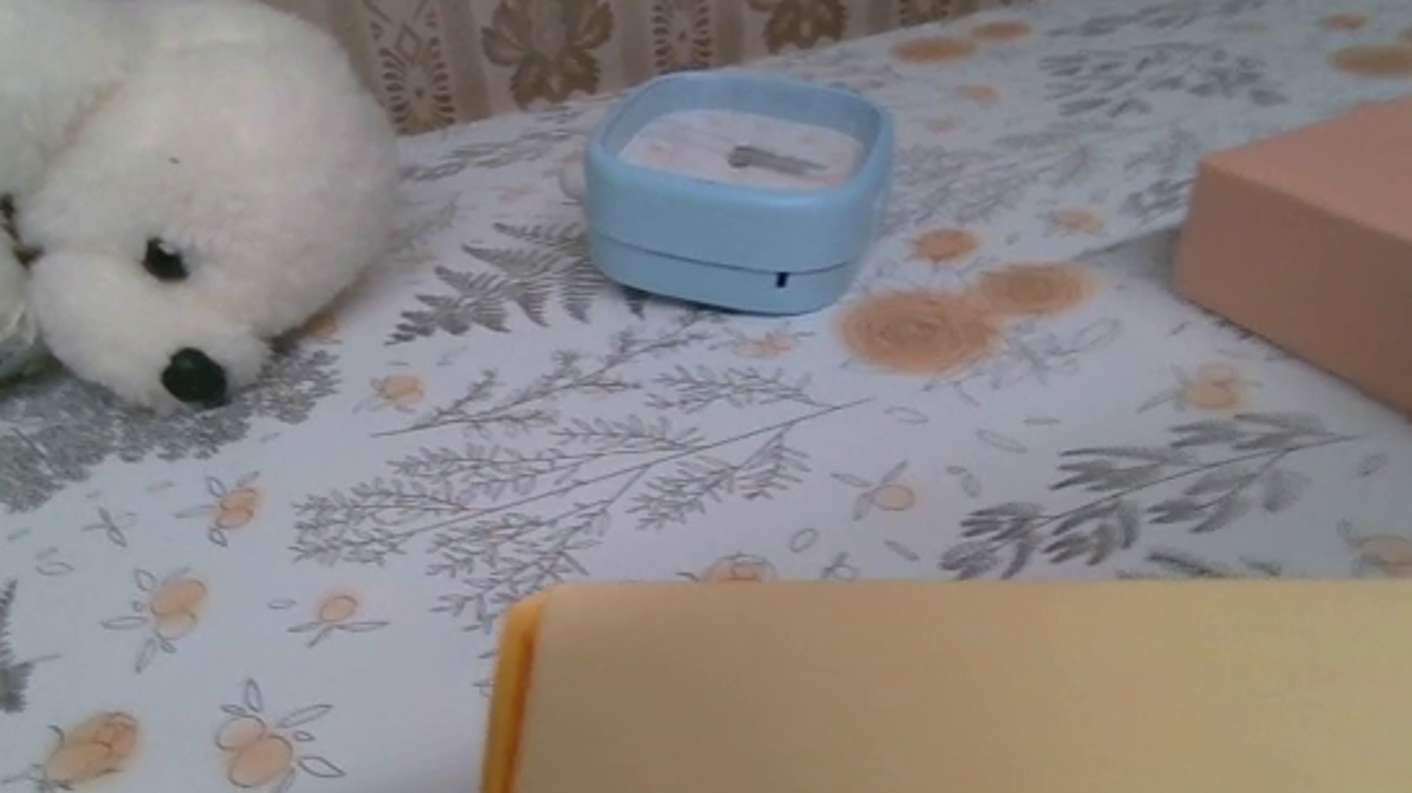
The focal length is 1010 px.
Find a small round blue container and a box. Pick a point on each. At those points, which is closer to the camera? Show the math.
Small round blue container: at (729, 247), depth ~ 29.4 cm
Box: at (1299, 216), depth ~ 24.5 cm
Comparison: 24.5 < 29.4
Answer: box
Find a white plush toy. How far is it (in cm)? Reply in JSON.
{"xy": [9, 161], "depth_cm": 26.4}
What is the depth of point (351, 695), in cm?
21.2
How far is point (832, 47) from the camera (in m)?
0.508
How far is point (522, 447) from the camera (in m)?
0.275
